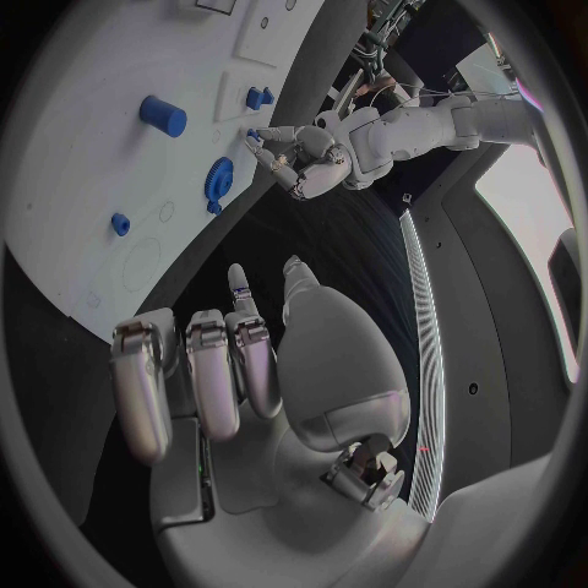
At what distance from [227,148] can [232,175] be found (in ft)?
0.119

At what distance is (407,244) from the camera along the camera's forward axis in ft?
7.637

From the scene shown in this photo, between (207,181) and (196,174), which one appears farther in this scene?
(207,181)

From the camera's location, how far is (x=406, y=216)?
2580 mm

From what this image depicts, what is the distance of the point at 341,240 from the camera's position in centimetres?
120.0

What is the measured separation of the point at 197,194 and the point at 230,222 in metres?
0.204

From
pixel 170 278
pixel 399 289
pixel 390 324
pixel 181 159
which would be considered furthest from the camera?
pixel 399 289

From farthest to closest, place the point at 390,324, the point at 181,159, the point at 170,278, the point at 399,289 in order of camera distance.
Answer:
the point at 399,289 → the point at 390,324 → the point at 170,278 → the point at 181,159

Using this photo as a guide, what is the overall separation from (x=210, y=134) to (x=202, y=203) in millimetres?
95

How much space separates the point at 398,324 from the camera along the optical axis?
1302mm

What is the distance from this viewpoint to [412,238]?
2265 millimetres

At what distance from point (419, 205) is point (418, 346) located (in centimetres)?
210.1

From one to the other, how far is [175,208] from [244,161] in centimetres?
16.9

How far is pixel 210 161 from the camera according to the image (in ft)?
0.599

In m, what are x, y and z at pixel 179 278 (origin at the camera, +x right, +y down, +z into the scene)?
(-0.218, -0.023, 0.279)

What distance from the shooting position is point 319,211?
1.169 m

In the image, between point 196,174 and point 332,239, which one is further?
point 332,239

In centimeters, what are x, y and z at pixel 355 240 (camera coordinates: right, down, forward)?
(57.3, -36.8, 133.1)

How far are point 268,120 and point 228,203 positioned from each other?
0.164m

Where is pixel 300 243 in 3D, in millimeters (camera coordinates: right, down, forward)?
(62, -233, 927)

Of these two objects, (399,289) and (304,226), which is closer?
(304,226)

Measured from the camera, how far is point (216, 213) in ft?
0.821

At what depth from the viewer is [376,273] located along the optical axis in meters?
1.333
